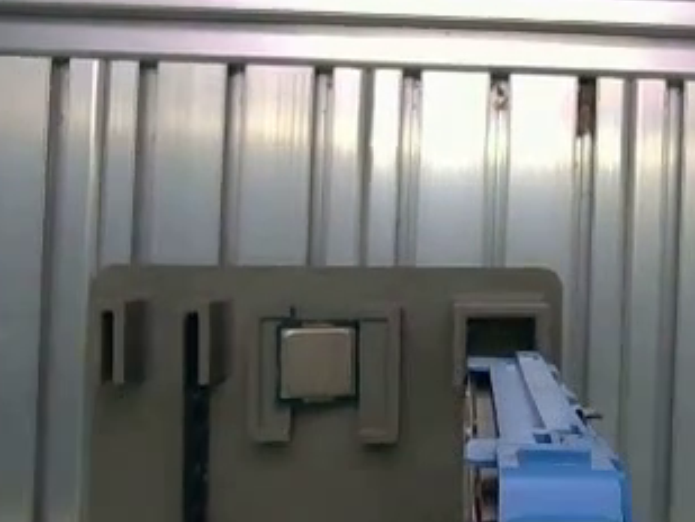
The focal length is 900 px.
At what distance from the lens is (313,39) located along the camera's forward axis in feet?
1.346

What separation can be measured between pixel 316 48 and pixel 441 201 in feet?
0.296

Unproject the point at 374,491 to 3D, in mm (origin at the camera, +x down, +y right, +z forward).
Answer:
(101, 13, 399)

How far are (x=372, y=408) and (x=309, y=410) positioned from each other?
0.029 metres

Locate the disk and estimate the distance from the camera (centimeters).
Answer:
[543, 444], 13.8 centimeters

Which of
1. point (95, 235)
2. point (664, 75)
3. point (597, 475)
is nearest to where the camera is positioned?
point (597, 475)

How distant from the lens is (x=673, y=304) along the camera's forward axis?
0.392 metres

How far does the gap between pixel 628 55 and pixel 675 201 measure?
70 mm

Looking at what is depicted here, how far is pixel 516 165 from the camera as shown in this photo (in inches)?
15.72

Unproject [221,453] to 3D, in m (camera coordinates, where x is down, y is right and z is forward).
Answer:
(0.084, -0.054, 0.409)

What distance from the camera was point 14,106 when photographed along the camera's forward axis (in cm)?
42.9

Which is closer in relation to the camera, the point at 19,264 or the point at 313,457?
the point at 313,457

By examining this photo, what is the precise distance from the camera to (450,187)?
0.404 meters

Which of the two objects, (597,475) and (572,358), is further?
(572,358)

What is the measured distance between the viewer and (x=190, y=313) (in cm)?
38.8

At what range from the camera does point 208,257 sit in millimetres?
418

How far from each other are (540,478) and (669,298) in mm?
293

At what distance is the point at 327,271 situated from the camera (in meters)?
0.402
